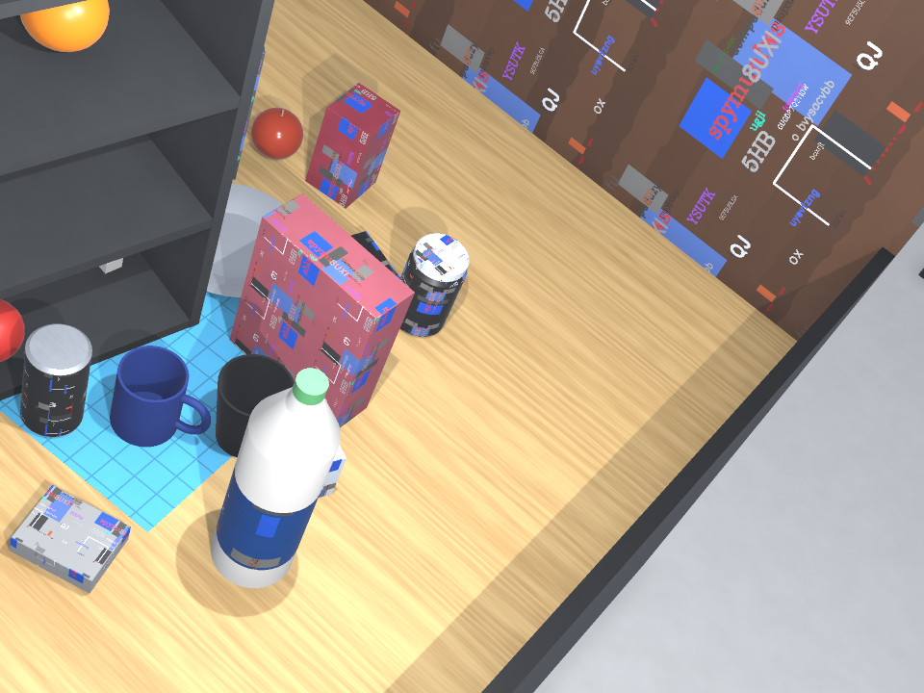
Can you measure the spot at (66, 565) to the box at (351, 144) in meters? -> 0.66
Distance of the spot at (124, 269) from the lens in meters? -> 1.58
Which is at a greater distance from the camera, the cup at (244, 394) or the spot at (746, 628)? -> spot at (746, 628)
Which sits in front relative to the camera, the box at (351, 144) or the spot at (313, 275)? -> spot at (313, 275)
